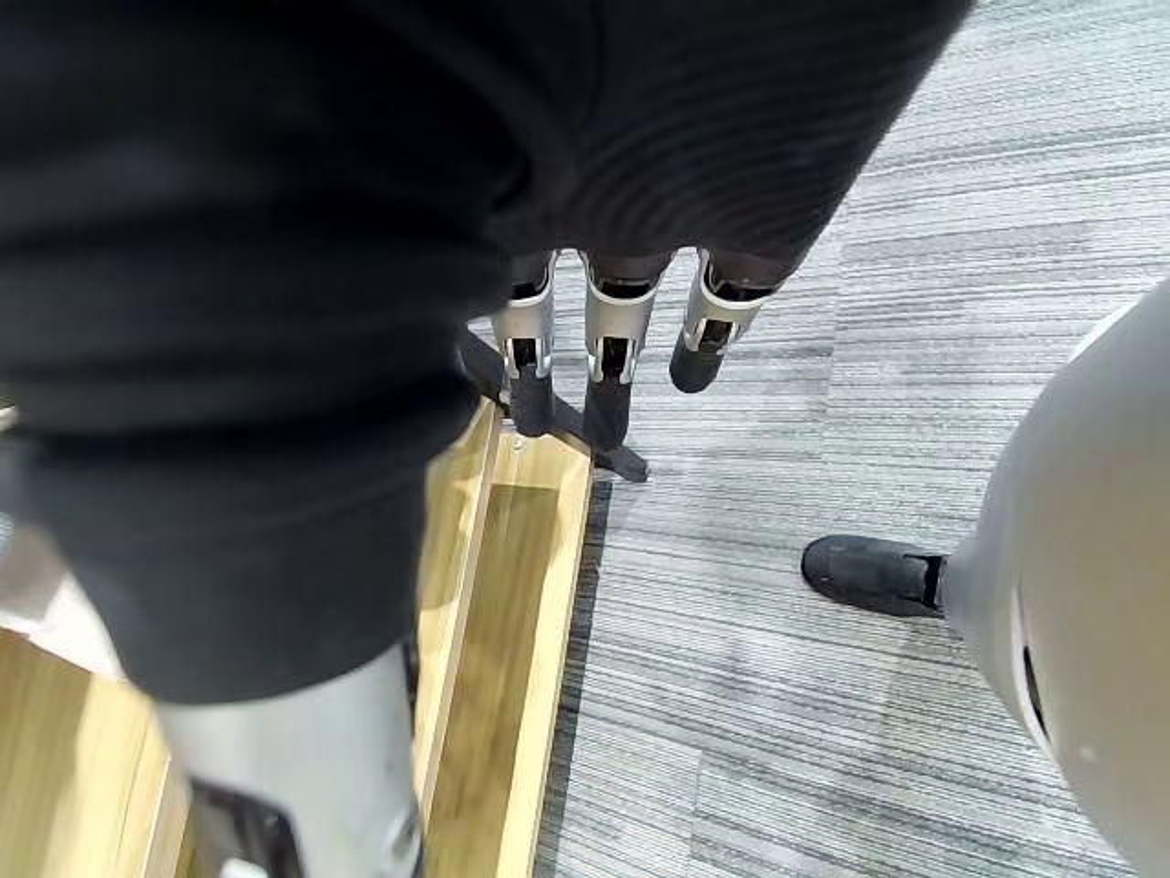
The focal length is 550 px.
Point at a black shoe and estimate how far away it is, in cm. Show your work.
Position in the image: (876, 573)
Endpoints: (868, 610), (879, 539)
Size in pixels = sqrt((879 - 868)**2 + (610 - 539)**2) = 72 px
Real size ~ 6.4 cm
Distance from the camera = focal length * real size / size in pixels = 550 * 6.4 / 72 = 48.9 cm
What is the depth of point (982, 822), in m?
0.440
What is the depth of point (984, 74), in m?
0.549
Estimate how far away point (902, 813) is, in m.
0.464
